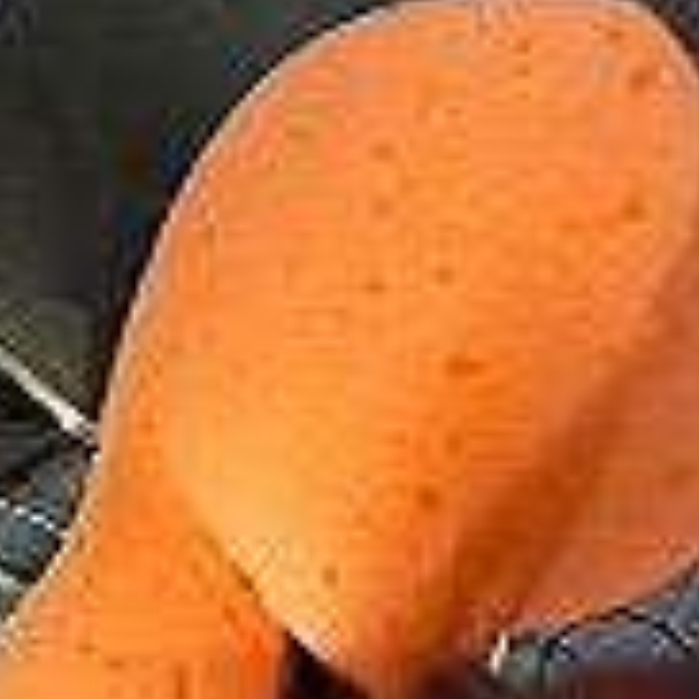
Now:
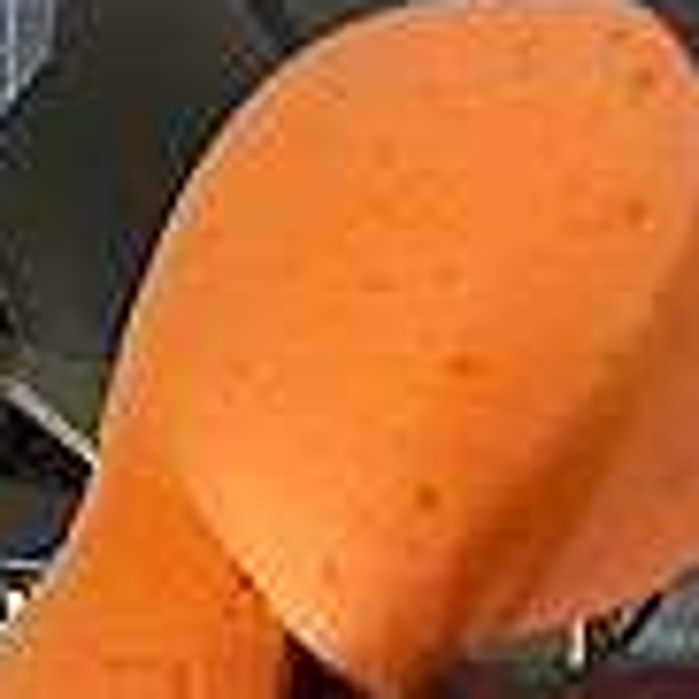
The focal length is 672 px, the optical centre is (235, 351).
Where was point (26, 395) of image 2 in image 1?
out of view
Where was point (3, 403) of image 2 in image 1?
out of view
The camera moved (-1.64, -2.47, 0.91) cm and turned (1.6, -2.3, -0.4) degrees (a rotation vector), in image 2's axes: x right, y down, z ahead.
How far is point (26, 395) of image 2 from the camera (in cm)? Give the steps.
Match in image 1: out of view, so can't triangulate
Estimated depth: about 32.5 cm
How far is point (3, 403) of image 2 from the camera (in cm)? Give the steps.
Match in image 1: out of view, so can't triangulate
Estimated depth: about 33.5 cm
